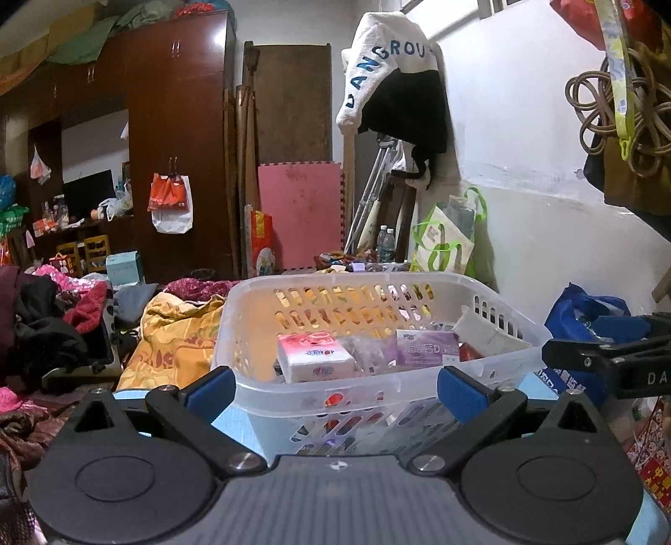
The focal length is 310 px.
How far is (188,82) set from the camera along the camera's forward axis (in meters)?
1.686

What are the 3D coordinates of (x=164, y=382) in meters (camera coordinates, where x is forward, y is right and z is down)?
(0.741, -0.467, 0.232)

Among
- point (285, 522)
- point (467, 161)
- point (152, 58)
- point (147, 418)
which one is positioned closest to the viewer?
point (285, 522)

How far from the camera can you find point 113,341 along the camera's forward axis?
816 mm

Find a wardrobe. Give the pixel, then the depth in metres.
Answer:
(180, 138), 1.859 metres

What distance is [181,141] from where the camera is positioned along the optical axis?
186.6 cm

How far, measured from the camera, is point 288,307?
0.346 metres

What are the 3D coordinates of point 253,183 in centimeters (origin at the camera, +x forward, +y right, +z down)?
(244.5, -68.8, -95.8)

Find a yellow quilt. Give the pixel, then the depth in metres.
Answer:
(175, 340), 0.909 metres

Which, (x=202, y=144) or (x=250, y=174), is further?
(x=250, y=174)

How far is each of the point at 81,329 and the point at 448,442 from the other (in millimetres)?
992

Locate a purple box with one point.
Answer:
(423,347)

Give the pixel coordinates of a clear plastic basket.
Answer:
[516,330]

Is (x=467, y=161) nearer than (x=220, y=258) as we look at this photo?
Yes

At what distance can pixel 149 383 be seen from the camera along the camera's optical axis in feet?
2.365

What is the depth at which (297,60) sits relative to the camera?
7.177 feet

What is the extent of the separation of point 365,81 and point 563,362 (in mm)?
1136

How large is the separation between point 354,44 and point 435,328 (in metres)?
1.186

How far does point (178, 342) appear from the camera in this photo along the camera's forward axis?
2.904 feet

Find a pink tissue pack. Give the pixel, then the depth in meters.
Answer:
(312, 356), 0.255 meters

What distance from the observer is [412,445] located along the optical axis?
25.1cm

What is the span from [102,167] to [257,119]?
5.034 feet
